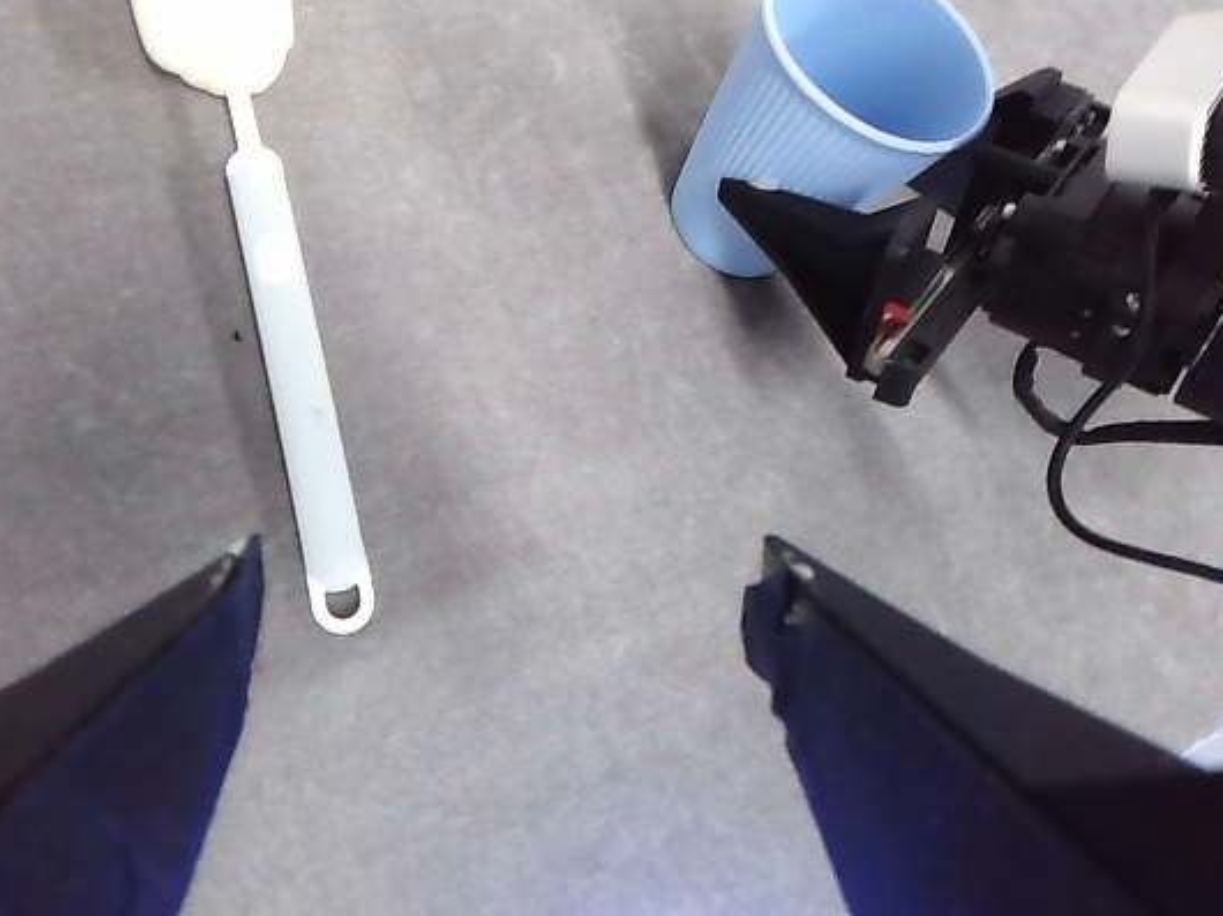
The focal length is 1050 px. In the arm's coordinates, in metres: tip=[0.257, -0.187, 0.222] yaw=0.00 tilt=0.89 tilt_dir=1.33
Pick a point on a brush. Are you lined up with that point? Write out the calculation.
Brush: at (289, 351)
Where the gripper would land if lowered straight down: (304, 806)
Offset right in the image ≈ -0.020 m
Offset up in the image ≈ 0.135 m
Image right, in the arm's axes = (cos(yaw), sin(yaw)) = (cos(0.00), sin(0.00)) = (1.000, 0.000)
Image up, in the arm's axes = (-sin(yaw), cos(yaw)) = (0.000, 1.000)
Move = offset right * image right + offset up * image up = -0.020 * (1.000, 0.000) + 0.135 * (0.000, 1.000) = (-0.020, 0.135) m
New position = tip + move = (0.257, -0.187) + (-0.020, 0.135) = (0.237, -0.052) m
Length of the move = sqrt((-0.020)^2 + 0.135^2) = 0.136 m
Lined up (within 0.02 m)? 0.136 >= 0.02, so no
